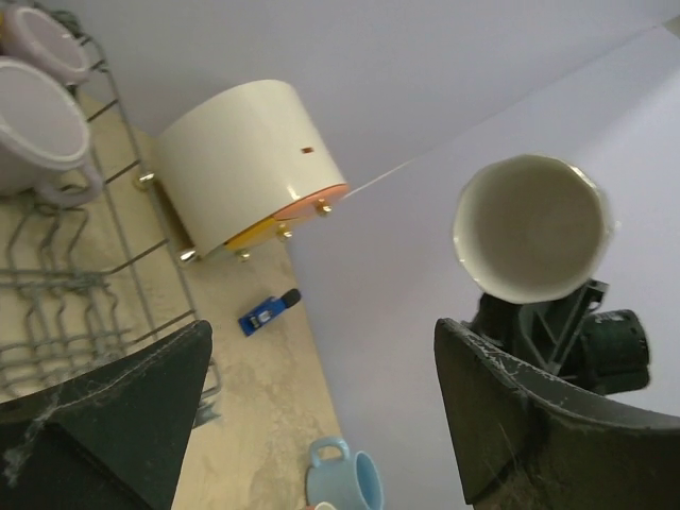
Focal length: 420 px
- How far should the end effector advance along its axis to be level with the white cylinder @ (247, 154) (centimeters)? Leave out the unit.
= 36.1
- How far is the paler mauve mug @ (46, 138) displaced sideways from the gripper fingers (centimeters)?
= left: 25.1
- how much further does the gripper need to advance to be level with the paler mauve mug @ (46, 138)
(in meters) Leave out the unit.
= 0.237
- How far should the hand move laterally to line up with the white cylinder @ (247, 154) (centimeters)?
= left: 11.2
